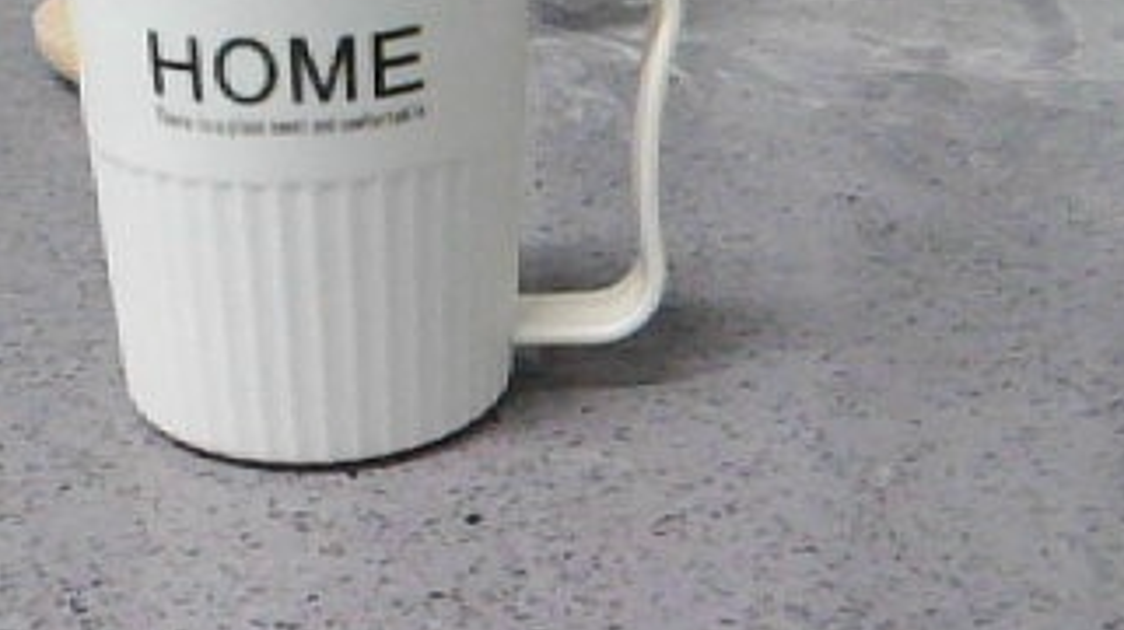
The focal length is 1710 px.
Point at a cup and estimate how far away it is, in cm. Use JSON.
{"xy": [320, 152], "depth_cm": 27.5}
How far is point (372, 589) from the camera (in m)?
0.268
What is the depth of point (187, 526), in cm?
28.9
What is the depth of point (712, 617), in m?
0.259
